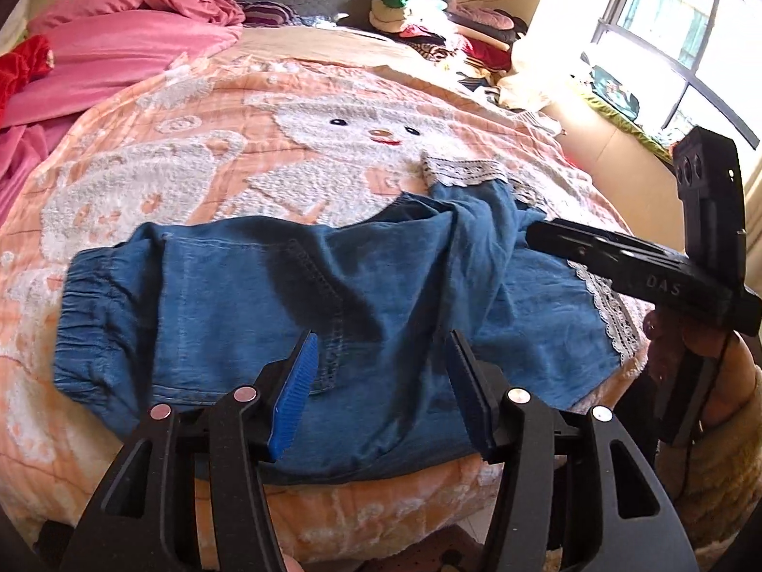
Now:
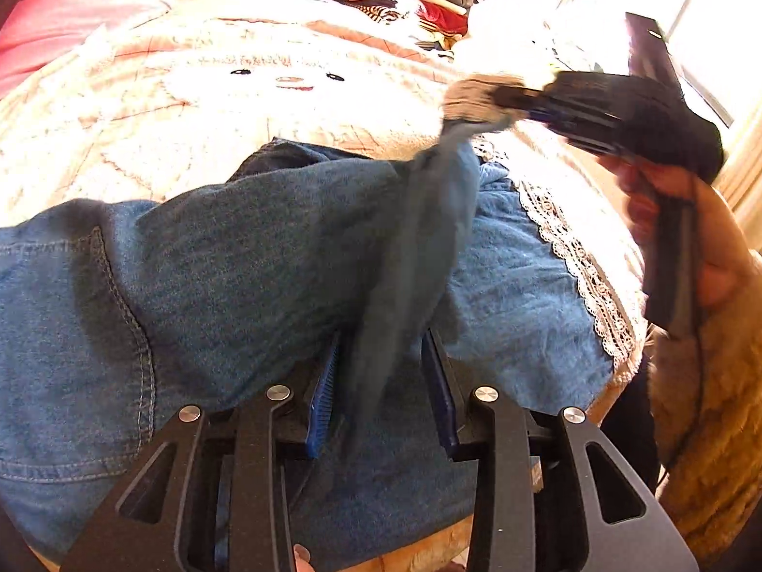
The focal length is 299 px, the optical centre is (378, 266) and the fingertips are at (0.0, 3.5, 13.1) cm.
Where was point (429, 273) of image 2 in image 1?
[490, 284]
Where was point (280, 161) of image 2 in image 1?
[412, 211]
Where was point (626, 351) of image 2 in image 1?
[632, 351]
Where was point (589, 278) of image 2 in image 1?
[603, 295]
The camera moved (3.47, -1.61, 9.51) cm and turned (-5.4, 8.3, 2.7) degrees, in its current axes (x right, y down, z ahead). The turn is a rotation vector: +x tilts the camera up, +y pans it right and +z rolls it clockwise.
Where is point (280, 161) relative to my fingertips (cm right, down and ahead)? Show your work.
Match in image 1: (412, 211)
Lens distortion: too large to triangulate
Estimated depth ≈ 12.5 cm
Right of the camera ≈ -4.5 cm
Down from the camera ≈ -4.8 cm
Offset = (right, down, depth) - fingertips = (-4.5, -4.8, 12.5) - (0.0, 3.5, 13.1) = (-4.5, -8.3, -0.6) cm
Would closing now pinch that exact spot? no
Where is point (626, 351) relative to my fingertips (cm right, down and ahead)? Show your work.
Match in image 1: (632, 351)
Lens distortion: too large to triangulate
Estimated depth ≈ 18.5 cm
Right of the camera ≈ 21.6 cm
Down from the camera ≈ 7.4 cm
Offset = (right, down, depth) - fingertips = (21.6, 7.4, 18.5) - (0.0, 3.5, 13.1) = (21.6, 3.9, 5.4) cm
Would closing now pinch that exact spot? no
